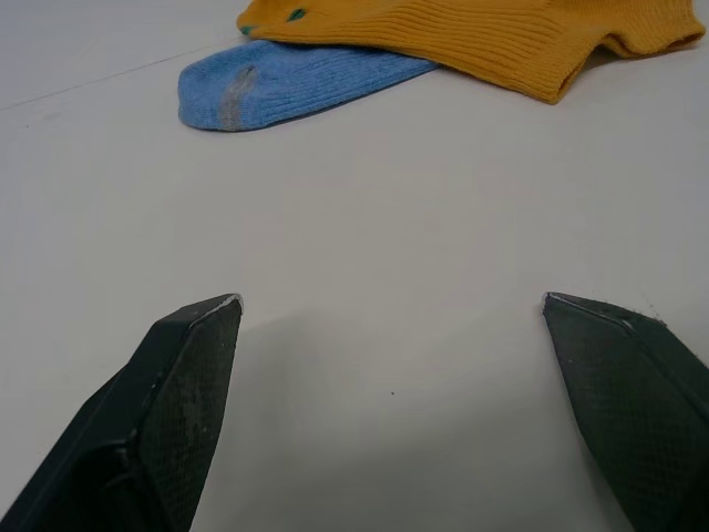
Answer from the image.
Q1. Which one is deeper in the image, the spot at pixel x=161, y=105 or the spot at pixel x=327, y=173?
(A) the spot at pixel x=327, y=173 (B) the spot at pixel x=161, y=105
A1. (B) the spot at pixel x=161, y=105

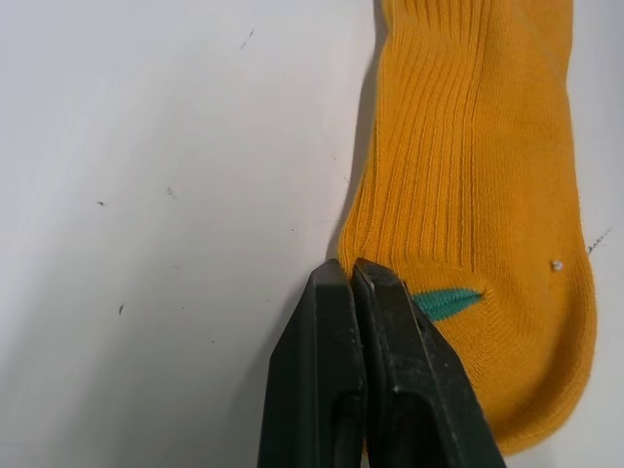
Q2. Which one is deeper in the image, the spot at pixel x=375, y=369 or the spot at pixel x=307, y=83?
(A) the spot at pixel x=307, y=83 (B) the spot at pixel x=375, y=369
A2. (A) the spot at pixel x=307, y=83

